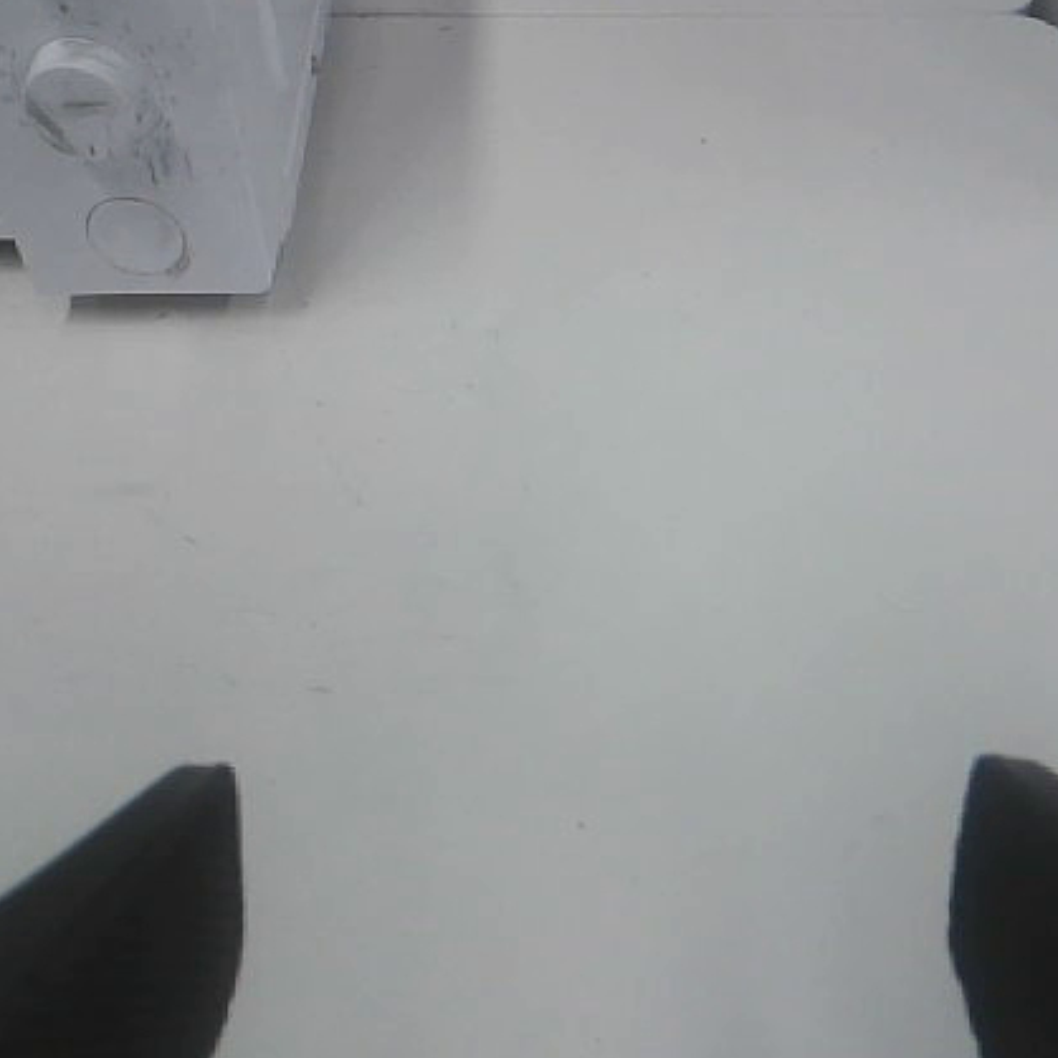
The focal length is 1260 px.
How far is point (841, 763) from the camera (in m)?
0.396
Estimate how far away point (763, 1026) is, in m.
0.344
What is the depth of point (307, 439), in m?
0.480
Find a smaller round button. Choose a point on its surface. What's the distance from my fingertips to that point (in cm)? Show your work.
Where the fingertips would meet: pixel (601, 851), depth ≈ 12.0 cm
Smaller round button: pixel (135, 231), depth ≈ 48.1 cm
Forward = object depth − fingertip depth = 48.1 − 12.0 = 36.1 cm
Right of the fingertips ≈ -17.5 cm
Down from the fingertips ≈ -14.1 cm
Straight-line distance = √(forward² + right² + down²) = √(36.1² + (-17.5)² + (-14.1)²) = 42.5 cm
